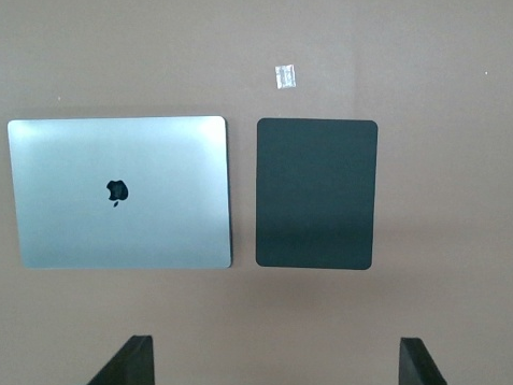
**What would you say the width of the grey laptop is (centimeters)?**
20.9

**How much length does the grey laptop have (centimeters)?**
30.4

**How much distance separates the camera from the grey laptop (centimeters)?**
57.7

